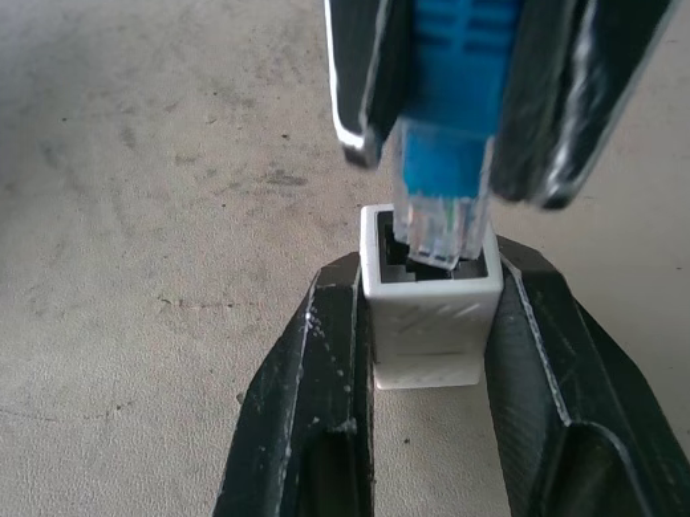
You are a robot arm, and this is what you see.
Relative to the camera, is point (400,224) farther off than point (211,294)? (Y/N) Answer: N
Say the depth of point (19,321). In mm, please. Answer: approximately 110 millimetres
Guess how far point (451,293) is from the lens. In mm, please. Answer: approximately 76 millimetres
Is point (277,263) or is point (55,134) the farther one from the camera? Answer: point (55,134)
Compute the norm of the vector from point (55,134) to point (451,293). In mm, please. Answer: approximately 116 millimetres
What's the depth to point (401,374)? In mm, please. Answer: approximately 93 millimetres
